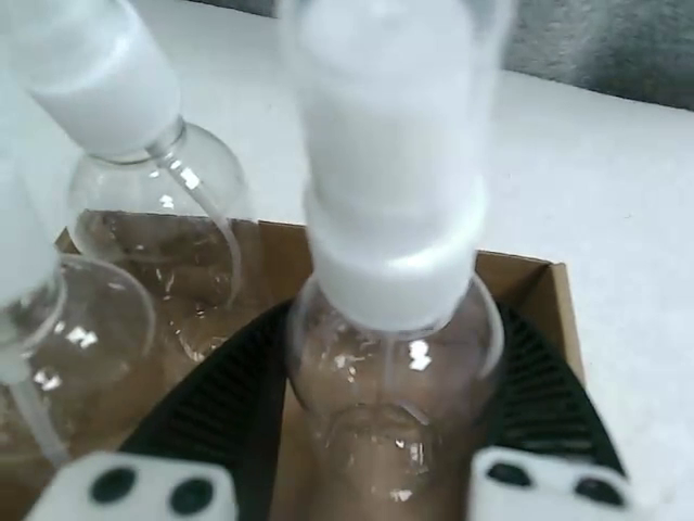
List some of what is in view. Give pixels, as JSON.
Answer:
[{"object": "cardboard box", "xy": [535, 283]}]

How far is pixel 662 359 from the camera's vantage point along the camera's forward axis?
0.191 meters

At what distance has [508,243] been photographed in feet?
0.750

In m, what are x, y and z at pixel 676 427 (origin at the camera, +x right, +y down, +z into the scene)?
(0.113, 0.059, 0.174)

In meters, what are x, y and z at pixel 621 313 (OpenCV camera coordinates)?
(0.110, 0.022, 0.205)

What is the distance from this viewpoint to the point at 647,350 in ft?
0.635

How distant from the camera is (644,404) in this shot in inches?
7.02

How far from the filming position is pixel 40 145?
0.271m

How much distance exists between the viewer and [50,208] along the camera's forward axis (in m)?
0.241

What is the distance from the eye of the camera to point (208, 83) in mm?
312

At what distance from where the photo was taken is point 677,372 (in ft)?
0.616

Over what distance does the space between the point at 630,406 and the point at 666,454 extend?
0.060 feet
